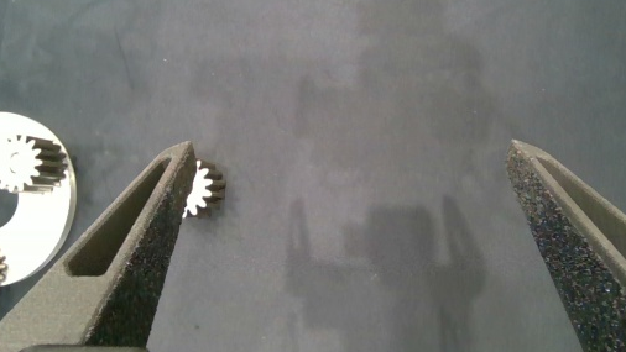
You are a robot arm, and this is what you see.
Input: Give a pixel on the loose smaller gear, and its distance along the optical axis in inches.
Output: (207, 188), 11 in
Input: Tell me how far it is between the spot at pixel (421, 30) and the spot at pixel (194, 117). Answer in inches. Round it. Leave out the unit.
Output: 7
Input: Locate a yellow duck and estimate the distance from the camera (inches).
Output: not in this picture
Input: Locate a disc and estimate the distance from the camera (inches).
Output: (36, 216), 12 in
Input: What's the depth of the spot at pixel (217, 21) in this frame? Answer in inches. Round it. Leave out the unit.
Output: 12
